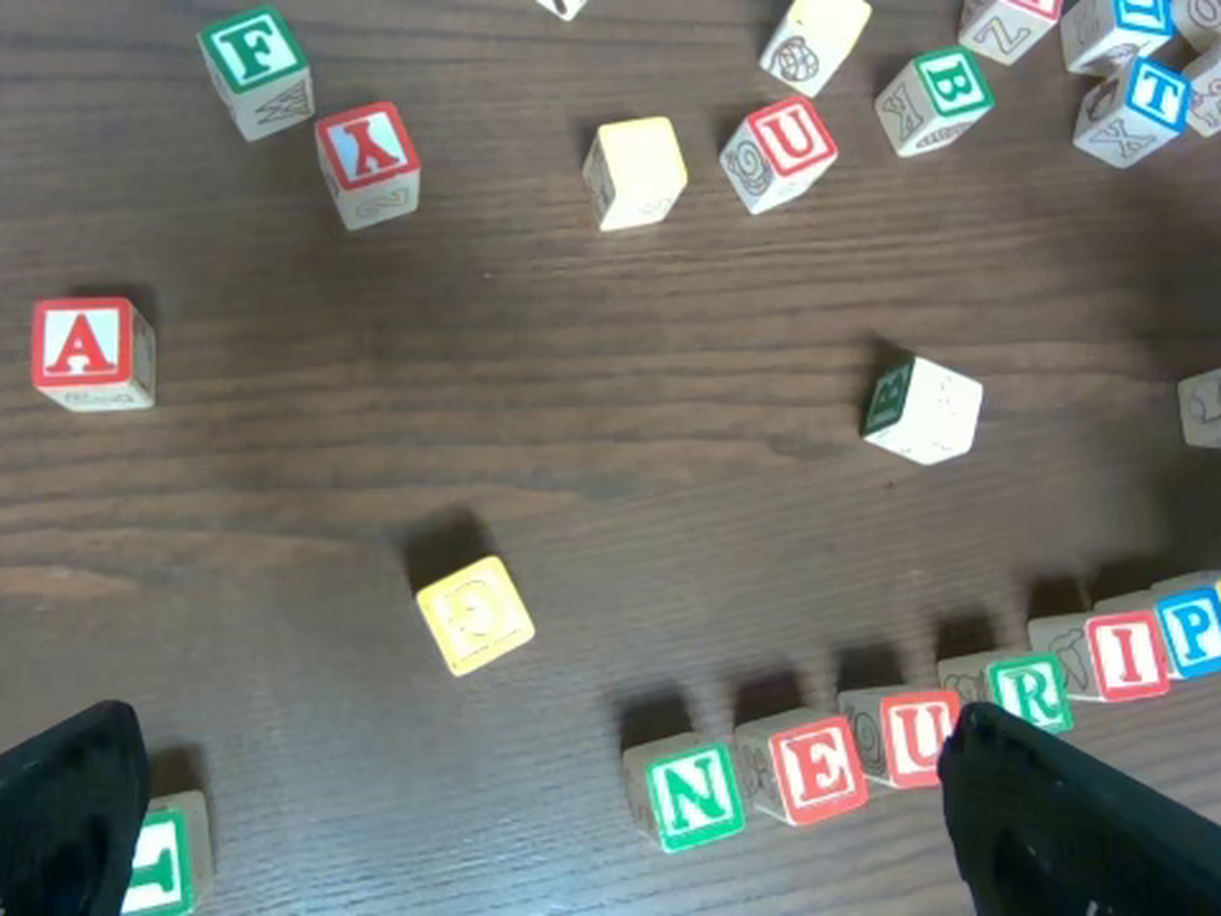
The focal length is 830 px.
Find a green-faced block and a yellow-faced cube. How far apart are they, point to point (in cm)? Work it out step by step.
Green-faced block: at (698, 810), depth ~ 27.0 cm
Yellow-faced cube: at (476, 619), depth ~ 27.1 cm
Difference across the image ~ 9.6 cm
Depth difference = 27.1 - 27.0 = 0.1 cm
Distance = sqrt(difference across the image**2 + depth difference**2) = sqrt(9.6**2 + 0.1**2) = 9.6 cm
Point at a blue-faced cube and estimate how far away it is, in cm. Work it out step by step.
Position in the image: (1133, 110)
Edges: (1107, 79), (1157, 149)
Size in the image = sqrt((1157 - 1107)**2 + (149 - 79)**2) = 86 px
Actual size ~ 4.0 cm
Depth = focal length * actual size / size in the image = 830 * 4.0 / 86 = 38.6 cm
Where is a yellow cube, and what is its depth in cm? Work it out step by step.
Position in the image: (637, 176)
Edges: (622, 124), (647, 223)
Size in the image = sqrt((647 - 622)**2 + (223 - 124)**2) = 102 px
Actual size ~ 3.9 cm
Depth = focal length * actual size / size in the image = 830 * 3.9 / 102 = 31.7 cm
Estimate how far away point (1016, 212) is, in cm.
37.7
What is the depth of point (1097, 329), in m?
0.372
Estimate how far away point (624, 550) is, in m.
0.315
